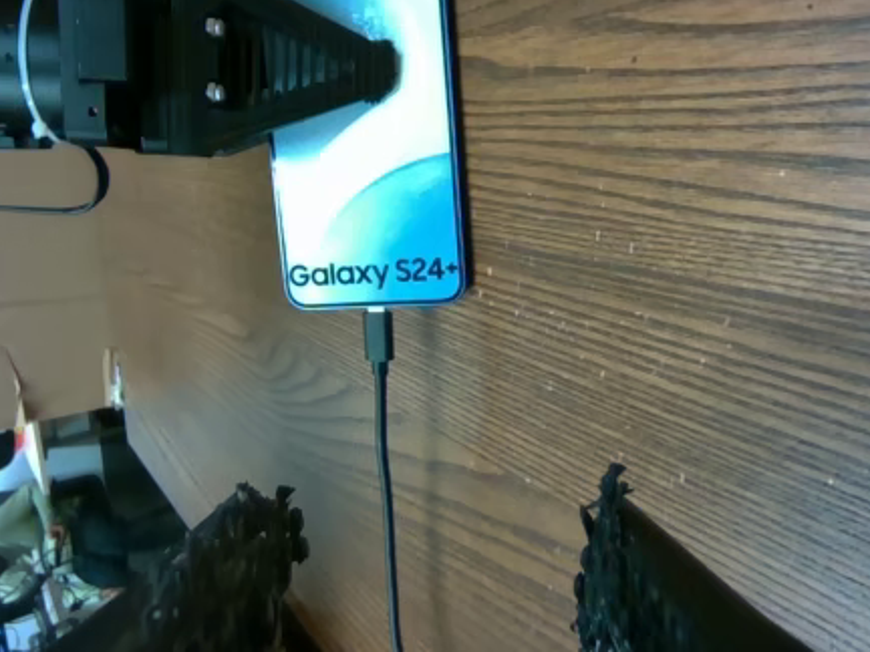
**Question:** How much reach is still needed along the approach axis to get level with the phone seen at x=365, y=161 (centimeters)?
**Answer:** Looks like 17.8 centimeters.

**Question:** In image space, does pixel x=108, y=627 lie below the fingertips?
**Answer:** Yes.

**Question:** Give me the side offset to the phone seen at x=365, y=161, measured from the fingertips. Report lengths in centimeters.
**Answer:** Should be 3.1 centimeters left.

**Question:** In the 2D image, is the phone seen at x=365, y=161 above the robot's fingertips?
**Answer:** Yes.

